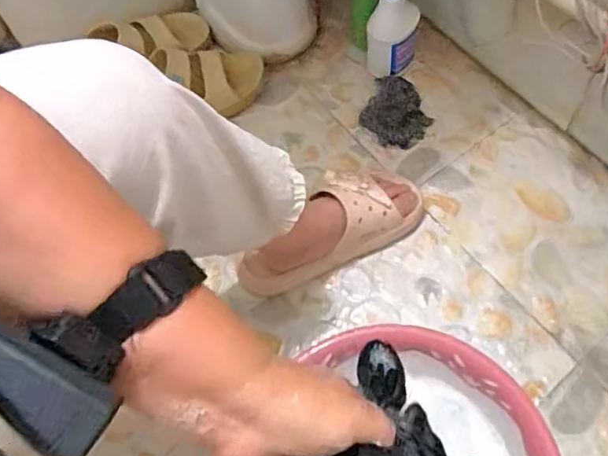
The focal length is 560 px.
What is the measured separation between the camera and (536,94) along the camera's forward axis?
30.61 inches

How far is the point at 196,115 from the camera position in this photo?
400 millimetres

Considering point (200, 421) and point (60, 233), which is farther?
point (200, 421)

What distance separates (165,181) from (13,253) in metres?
0.116

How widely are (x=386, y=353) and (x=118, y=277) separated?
177 mm

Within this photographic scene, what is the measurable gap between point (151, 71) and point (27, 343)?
190 millimetres

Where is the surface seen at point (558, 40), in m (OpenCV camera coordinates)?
(0.321, -0.237, 0.644)

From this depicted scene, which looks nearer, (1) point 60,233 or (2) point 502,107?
(1) point 60,233

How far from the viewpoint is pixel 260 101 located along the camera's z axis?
0.861 meters

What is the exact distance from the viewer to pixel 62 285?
0.280 metres

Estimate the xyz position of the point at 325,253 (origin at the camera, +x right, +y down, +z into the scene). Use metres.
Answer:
(0.030, 0.028, 0.701)

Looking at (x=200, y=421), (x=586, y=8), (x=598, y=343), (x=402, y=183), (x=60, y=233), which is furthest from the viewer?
(x=402, y=183)

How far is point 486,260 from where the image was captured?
0.721 m

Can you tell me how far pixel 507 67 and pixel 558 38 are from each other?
5.55 inches

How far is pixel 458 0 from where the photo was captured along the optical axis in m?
0.798

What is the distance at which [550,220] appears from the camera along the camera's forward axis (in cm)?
73.1

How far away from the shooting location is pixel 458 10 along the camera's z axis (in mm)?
819

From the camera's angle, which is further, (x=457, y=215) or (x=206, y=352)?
(x=457, y=215)

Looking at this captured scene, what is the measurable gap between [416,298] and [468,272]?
0.257 ft

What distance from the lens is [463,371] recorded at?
0.575 meters

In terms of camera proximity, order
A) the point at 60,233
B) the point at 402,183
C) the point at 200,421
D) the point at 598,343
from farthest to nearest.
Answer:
the point at 402,183 → the point at 598,343 → the point at 200,421 → the point at 60,233

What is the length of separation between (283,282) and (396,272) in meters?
0.145

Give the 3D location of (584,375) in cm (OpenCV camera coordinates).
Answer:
(33.3, 17.2, 64.5)
